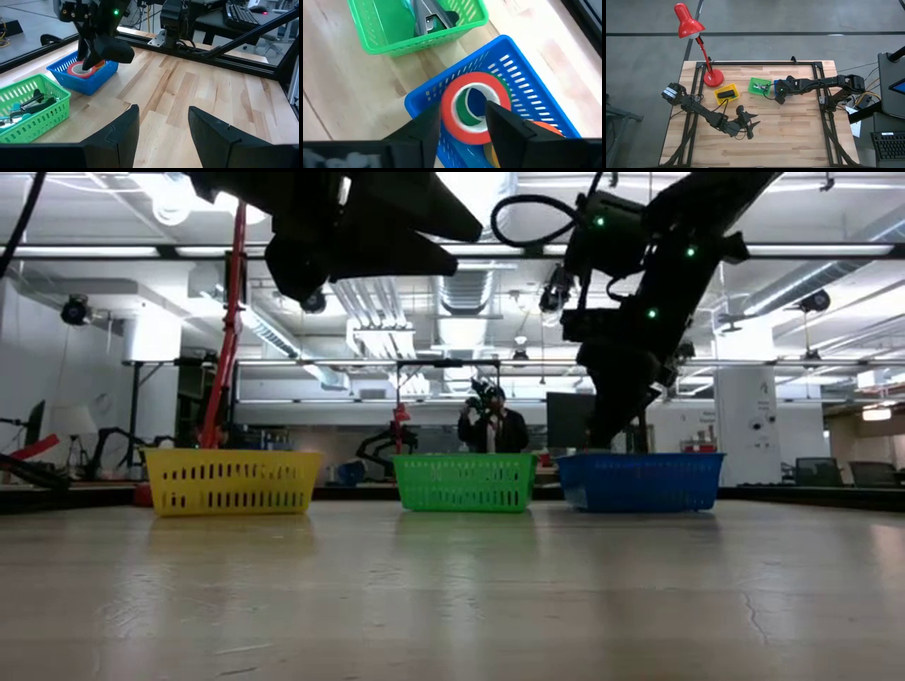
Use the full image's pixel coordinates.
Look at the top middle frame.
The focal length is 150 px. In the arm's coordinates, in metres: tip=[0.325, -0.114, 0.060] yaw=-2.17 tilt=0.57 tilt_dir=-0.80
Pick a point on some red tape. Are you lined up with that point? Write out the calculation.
Red tape: pixel (462, 130)
Spot straight below the gripper: (463, 110)
Gap right in the image: about -0.003 m
Gap up in the image: about -0.015 m
Image right, in the arm's axes = (cos(yaw), sin(yaw)) = (cos(-2.17), sin(-2.17)) = (-0.564, -0.826)
Image up, in the arm's axes = (-sin(yaw), cos(yaw)) = (0.826, -0.564)
Move = gap right * image right + gap up * image up = -0.003 * (-0.564, -0.826) + (-0.015) * (0.826, -0.564) = (-0.011, 0.011) m
Target = tip + move = (0.325, -0.114) + (-0.011, 0.011) = (0.314, -0.103) m
Length of the move = sqrt((-0.011)^2 + 0.011^2) = 0.016 m
Lined up (within 0.02 m)? 0.016 < 0.02, so yes
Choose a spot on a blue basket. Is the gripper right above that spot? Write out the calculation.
Blue basket: pixel (508, 46)
Spot straight below the gripper: (463, 110)
Gap right in the image: about 0.037 m
Gap up in the image: about 0.052 m
Image right, in the arm's axes = (cos(yaw), sin(yaw)) = (cos(-2.17), sin(-2.17)) = (-0.564, -0.826)
Image up, in the arm's axes = (-sin(yaw), cos(yaw)) = (0.826, -0.564)
Move = gap right * image right + gap up * image up = 0.037 * (-0.564, -0.826) + 0.052 * (0.826, -0.564) = (0.022, -0.060) m
Target = tip + move = (0.325, -0.114) + (0.022, -0.060) = (0.347, -0.174) m
Length of the move = sqrt(0.022^2 + (-0.060)^2) = 0.064 m
Lined up (within 0.02 m)? 0.064 >= 0.02, so no
